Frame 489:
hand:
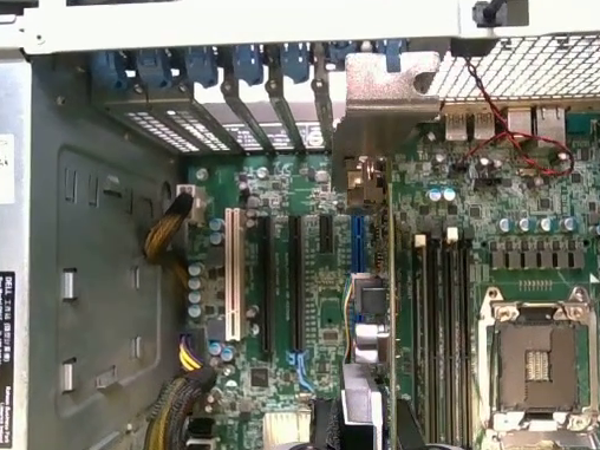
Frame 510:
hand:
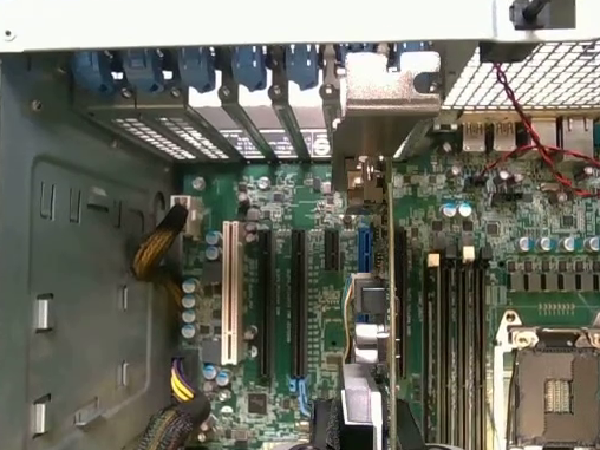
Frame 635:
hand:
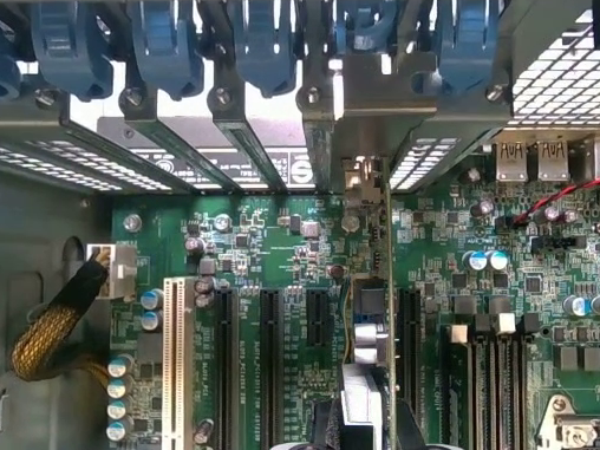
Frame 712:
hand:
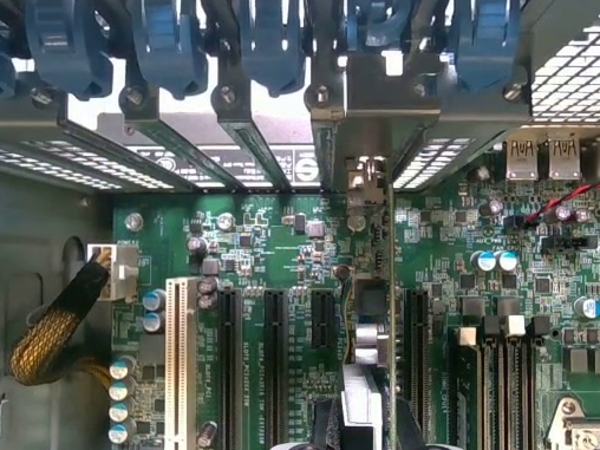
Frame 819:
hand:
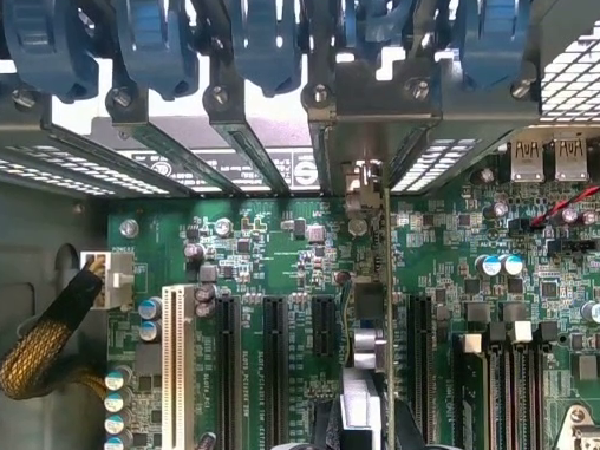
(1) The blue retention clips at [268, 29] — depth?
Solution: 0.081m
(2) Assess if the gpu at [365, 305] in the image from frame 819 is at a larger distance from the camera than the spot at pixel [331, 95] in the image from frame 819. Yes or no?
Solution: Yes
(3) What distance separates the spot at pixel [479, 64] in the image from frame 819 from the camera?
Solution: 0.083m
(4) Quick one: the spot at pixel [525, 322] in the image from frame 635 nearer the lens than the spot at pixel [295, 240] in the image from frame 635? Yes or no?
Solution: Yes
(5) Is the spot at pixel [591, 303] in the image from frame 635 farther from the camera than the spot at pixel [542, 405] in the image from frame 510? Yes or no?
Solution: No
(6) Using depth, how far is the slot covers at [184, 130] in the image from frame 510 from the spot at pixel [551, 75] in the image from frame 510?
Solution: 0.169m
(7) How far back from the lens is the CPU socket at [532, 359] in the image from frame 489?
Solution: 0.290m
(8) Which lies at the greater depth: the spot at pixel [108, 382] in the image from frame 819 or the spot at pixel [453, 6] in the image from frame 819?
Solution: The spot at pixel [108, 382] in the image from frame 819
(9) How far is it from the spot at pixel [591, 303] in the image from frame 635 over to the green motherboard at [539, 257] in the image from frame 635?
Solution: 0.031m
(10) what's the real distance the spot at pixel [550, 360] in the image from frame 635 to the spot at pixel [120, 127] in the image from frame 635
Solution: 0.197m
